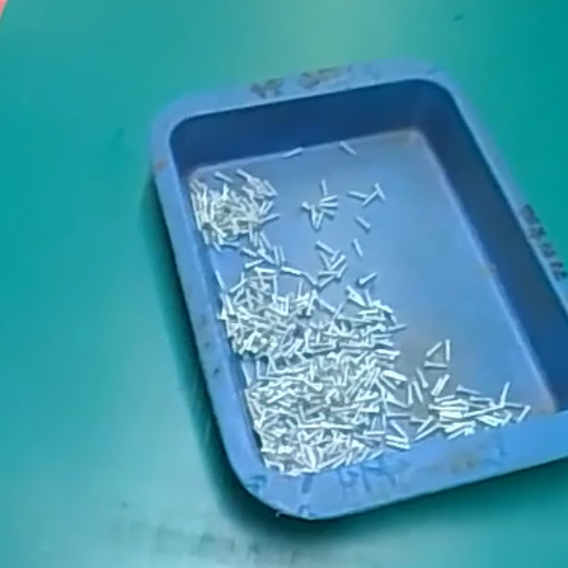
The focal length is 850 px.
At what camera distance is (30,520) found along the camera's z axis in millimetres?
247

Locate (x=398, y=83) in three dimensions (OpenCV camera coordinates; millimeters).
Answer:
(42, -74, 314)

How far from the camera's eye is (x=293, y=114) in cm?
30.9

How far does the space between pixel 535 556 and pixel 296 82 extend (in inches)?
6.98

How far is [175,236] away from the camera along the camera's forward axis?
0.272 metres

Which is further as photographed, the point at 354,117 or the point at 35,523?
the point at 354,117

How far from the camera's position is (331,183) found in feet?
1.031

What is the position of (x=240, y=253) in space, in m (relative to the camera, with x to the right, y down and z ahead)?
(-0.015, -0.011, 0.295)

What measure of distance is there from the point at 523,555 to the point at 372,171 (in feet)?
0.475

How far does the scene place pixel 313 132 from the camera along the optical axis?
1.041 feet

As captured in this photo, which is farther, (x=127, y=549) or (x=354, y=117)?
(x=354, y=117)

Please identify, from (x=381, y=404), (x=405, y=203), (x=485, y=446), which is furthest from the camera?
(x=405, y=203)

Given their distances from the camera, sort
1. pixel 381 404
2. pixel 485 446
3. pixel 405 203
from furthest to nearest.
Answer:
pixel 405 203 > pixel 381 404 > pixel 485 446

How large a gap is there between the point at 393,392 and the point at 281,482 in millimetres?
56

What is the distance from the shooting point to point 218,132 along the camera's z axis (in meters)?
0.305

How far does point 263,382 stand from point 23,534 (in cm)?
8.4

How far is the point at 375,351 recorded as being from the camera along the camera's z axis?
0.276 m

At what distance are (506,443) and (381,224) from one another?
9.6 cm

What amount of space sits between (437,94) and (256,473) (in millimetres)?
162

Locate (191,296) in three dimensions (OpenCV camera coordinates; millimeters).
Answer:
(-29, 4, 261)

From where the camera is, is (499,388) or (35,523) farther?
(499,388)

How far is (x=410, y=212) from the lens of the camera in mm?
307

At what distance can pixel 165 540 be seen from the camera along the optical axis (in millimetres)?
247
